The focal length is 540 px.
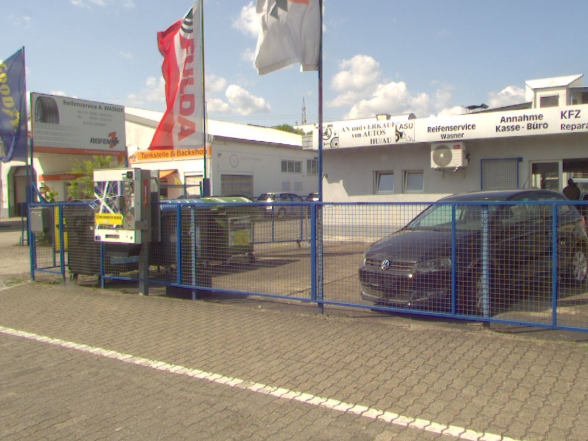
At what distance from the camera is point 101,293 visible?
8237mm

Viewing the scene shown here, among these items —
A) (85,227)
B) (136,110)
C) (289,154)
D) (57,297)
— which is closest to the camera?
(57,297)

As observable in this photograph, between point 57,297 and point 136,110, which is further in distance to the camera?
point 136,110

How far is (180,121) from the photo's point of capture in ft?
43.4

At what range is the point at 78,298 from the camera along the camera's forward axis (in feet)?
25.9

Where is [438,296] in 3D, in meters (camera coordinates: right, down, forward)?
(1.65, 0.82, 6.02)

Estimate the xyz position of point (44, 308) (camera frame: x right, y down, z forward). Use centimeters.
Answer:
(-321, 109, 732)

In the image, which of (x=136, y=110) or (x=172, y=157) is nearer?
(x=172, y=157)

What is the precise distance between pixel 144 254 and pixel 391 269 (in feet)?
12.9

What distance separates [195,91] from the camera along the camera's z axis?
13.2 meters

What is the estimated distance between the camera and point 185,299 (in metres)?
8.00

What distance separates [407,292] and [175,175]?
27636 mm

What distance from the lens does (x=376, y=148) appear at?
16.2 metres

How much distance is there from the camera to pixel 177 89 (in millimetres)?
13127

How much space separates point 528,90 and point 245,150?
56.6 metres

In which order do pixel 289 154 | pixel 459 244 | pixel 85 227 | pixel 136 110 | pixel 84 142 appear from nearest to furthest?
pixel 459 244 → pixel 85 227 → pixel 84 142 → pixel 289 154 → pixel 136 110

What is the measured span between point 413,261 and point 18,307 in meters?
5.23

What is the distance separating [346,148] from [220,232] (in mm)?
6097

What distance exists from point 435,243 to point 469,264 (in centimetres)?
43

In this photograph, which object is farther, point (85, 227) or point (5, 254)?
point (5, 254)

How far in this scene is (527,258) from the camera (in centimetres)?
489

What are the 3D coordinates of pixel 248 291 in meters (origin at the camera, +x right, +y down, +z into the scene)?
(-0.68, 1.07, 8.56)

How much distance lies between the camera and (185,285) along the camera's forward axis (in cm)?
784
